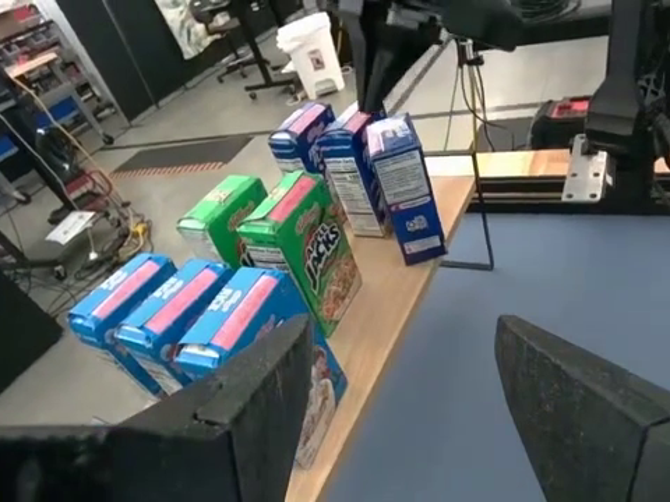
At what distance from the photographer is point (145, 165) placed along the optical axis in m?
4.17

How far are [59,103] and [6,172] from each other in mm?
1198

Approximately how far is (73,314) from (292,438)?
29.9 cm

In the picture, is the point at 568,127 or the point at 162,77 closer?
the point at 568,127

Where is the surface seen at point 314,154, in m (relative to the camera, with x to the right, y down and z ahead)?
(-0.021, -0.102, 0.479)

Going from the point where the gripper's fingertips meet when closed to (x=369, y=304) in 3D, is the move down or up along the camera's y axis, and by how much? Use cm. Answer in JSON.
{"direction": "down", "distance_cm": 2.9}

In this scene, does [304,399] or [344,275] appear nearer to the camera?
[304,399]

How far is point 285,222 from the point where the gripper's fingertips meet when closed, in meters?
0.24

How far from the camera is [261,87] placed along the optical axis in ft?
15.69

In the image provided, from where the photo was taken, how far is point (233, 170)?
342.5cm

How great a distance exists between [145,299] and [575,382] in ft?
1.03

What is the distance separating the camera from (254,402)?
6.8 centimetres

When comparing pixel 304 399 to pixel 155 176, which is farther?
pixel 155 176

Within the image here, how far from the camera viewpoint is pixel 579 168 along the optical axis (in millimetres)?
664

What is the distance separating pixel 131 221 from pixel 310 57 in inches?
77.17

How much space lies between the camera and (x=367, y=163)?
1.443ft

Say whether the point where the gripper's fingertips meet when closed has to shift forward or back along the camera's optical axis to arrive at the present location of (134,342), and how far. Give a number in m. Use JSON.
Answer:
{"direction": "forward", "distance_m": 0.178}

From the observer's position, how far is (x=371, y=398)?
1.131ft

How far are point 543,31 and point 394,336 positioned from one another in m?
0.82

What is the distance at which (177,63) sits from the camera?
18.299 ft

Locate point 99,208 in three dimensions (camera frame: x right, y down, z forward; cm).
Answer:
(-168.8, -30.5, 335.5)

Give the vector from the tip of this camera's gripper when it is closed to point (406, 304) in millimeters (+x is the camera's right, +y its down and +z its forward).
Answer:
(47, 28, 291)

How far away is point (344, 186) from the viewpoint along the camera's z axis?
1.489ft

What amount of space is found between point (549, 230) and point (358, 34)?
1.380 ft

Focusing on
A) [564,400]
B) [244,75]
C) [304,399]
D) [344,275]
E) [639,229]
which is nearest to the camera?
[564,400]

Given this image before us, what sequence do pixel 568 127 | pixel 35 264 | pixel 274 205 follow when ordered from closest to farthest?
pixel 274 205
pixel 568 127
pixel 35 264

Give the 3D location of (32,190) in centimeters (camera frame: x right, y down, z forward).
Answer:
(-275.8, -55.4, 428.9)
